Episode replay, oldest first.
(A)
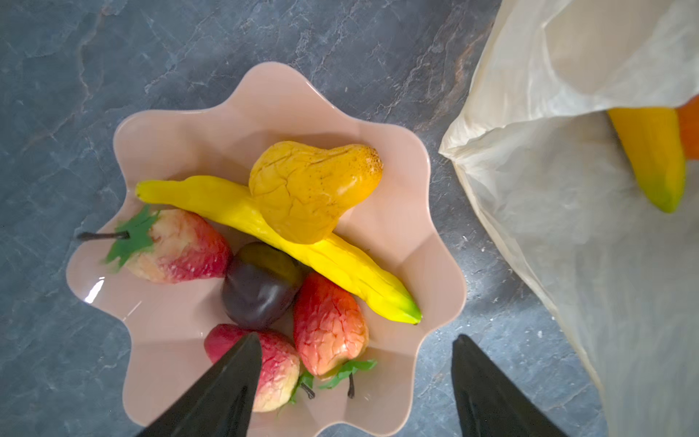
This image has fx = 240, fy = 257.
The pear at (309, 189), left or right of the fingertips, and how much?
2.3 cm to the left
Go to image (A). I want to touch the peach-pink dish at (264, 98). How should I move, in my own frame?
5.6 cm to the left, 7.8 cm up, 11.4 cm forward
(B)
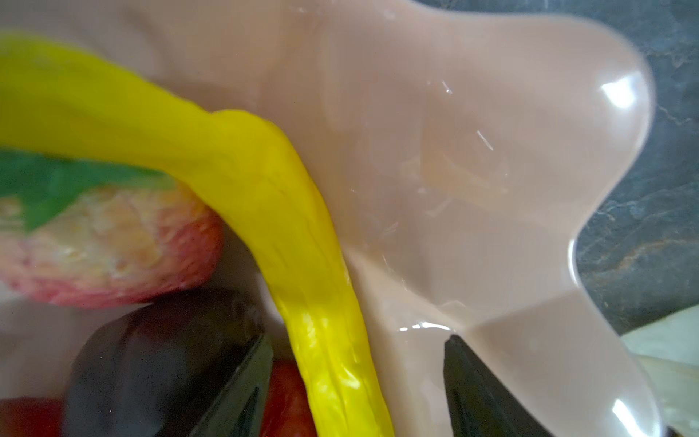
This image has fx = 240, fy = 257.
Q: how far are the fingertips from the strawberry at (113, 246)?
8.3 cm
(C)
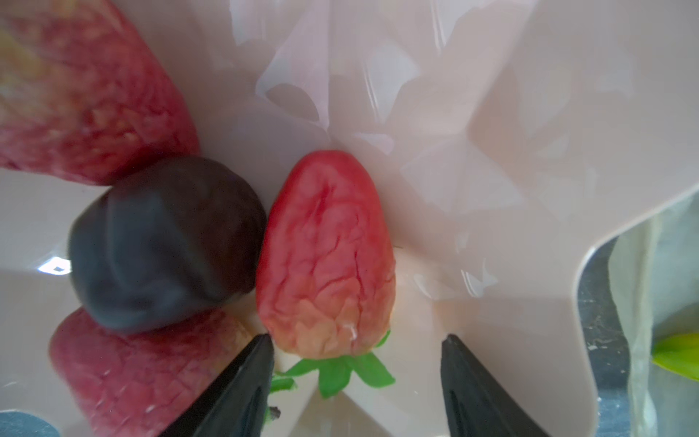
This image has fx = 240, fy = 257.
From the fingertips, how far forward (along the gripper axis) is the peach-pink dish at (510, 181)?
1.1 cm
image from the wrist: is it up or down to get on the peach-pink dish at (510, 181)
up
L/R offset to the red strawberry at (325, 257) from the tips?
0.8 cm to the left
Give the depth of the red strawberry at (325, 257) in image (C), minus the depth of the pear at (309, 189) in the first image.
-6.0 cm
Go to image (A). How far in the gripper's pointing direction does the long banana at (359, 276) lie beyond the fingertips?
8.0 cm
